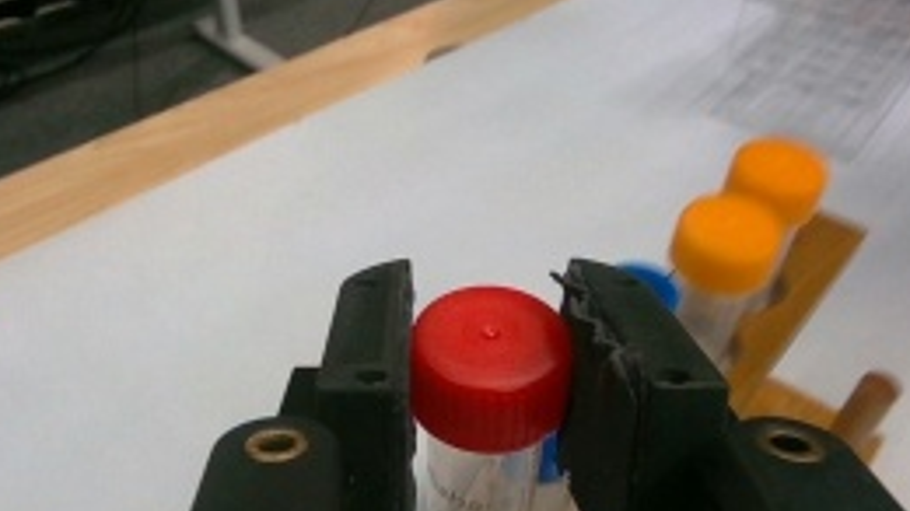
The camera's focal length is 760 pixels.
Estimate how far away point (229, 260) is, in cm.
34.1
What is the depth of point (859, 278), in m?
0.33
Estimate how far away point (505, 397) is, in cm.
8.5
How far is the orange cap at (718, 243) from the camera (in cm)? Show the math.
Real span ~ 2.2 cm
Endpoints: (673, 243), (782, 243)
Span in the image = 782 - 673 = 109 px
Depth = focal length * real span / span in the image = 760 * 2.2 / 109 = 15.3 cm
